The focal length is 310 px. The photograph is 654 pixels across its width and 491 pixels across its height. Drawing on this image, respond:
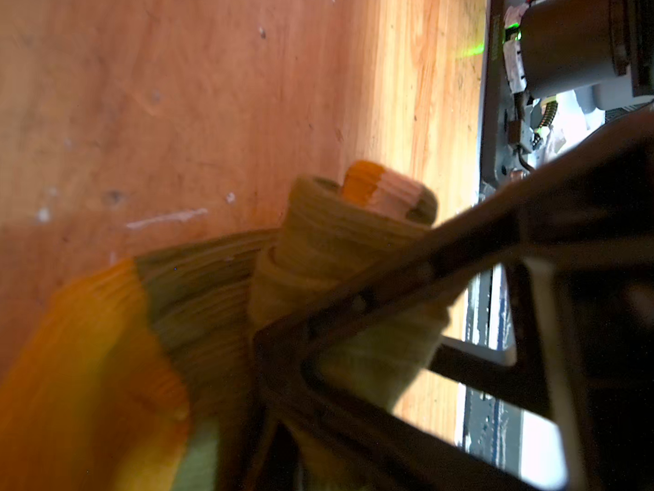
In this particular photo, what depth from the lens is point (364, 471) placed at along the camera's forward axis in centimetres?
6.3

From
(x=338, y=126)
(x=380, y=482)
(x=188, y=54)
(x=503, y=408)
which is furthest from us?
(x=503, y=408)

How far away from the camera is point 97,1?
0.225 feet

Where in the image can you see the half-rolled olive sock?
(334, 247)

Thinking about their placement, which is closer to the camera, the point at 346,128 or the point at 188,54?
the point at 188,54

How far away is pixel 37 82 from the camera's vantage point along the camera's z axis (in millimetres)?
63

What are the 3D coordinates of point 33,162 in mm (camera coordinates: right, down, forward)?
(-61, -16, 64)

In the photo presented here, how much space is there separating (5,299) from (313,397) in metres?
0.065

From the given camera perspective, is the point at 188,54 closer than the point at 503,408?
Yes

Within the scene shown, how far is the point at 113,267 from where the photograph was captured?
0.243 feet

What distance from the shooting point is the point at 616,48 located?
0.597 feet

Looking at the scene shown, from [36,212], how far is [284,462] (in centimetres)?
7.1

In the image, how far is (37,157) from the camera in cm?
6.4

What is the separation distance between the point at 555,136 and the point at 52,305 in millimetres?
398

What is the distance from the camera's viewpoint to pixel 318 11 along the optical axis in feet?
0.363

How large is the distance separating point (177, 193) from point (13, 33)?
0.042 metres

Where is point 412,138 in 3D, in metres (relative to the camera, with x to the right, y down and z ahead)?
(0.043, -0.051, 0.153)

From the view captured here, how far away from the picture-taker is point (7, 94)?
6.0 centimetres
